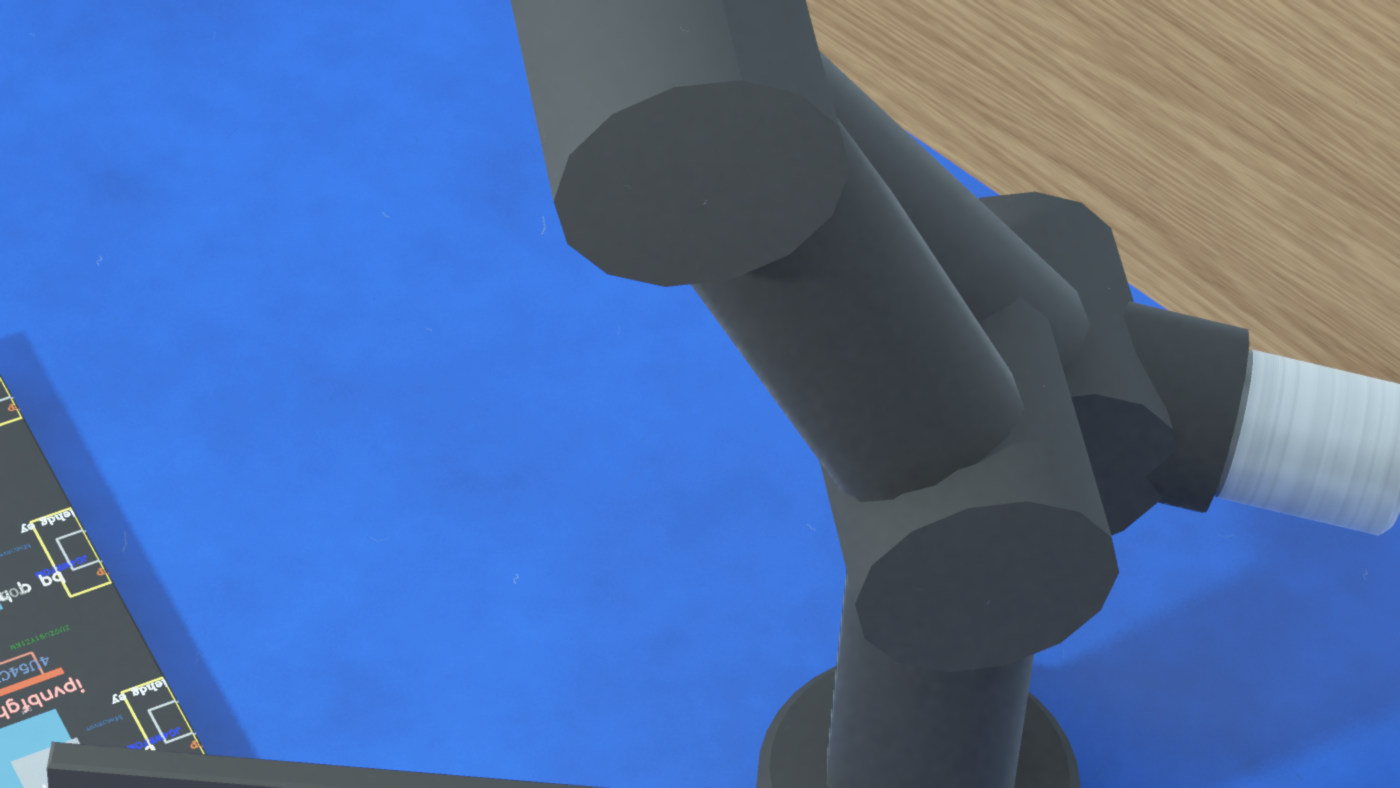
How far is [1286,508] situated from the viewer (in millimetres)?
1776

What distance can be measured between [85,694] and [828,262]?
398 mm

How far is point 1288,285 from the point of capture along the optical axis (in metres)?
3.232

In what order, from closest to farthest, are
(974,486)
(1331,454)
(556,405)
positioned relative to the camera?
(974,486)
(1331,454)
(556,405)

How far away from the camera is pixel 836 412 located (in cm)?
158.9

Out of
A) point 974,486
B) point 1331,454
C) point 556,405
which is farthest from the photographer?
point 556,405

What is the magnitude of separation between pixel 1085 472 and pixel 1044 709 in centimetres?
19.1

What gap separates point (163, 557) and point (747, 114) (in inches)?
19.56

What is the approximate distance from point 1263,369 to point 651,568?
10.01 inches

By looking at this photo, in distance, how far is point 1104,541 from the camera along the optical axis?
1.636 metres

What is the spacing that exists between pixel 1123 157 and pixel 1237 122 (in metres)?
0.082

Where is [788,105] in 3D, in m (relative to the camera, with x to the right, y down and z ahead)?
(0.025, -0.081, 1.457)

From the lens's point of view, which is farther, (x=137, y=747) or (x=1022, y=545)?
(x=137, y=747)

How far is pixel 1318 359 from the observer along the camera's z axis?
319.3 centimetres

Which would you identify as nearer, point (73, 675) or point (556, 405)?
point (73, 675)

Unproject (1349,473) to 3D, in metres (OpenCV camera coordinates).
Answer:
(0.220, 0.027, 1.761)

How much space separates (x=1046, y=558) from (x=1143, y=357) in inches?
5.51

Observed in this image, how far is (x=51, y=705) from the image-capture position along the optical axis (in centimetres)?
180.5

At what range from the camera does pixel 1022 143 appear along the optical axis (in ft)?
10.830

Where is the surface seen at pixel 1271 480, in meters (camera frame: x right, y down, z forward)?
(0.194, 0.029, 1.765)

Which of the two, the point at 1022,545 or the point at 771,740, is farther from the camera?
the point at 771,740

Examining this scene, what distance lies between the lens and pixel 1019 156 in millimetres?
3293

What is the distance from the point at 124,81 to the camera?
204.1 cm
